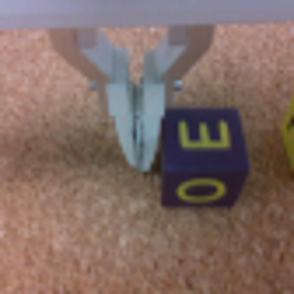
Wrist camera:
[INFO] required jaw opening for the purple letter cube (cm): 3.3
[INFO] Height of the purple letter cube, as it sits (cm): 3.5
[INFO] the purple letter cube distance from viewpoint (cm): 15.3
